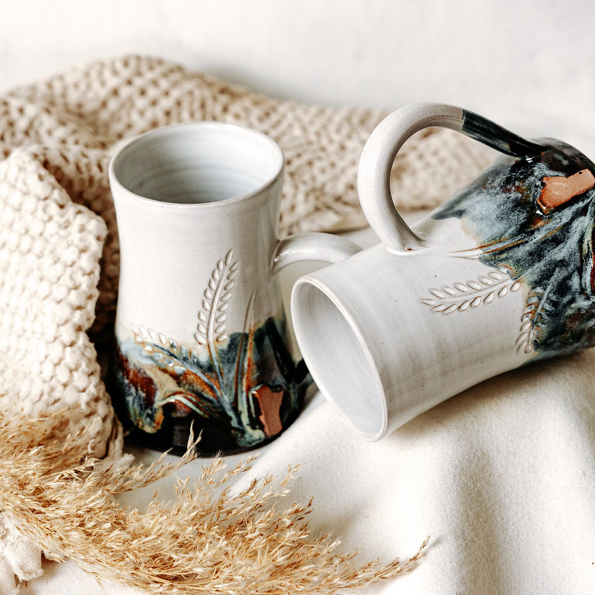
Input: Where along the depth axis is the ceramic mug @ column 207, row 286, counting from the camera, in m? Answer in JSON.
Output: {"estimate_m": 0.432}
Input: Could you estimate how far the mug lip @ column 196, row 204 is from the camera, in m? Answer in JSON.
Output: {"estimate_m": 0.409}
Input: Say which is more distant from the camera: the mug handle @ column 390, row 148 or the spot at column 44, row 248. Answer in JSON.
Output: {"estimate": "spot at column 44, row 248"}
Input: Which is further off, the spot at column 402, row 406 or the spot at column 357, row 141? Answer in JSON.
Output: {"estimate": "spot at column 357, row 141"}
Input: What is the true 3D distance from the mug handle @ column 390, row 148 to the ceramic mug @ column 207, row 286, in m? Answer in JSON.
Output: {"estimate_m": 0.100}
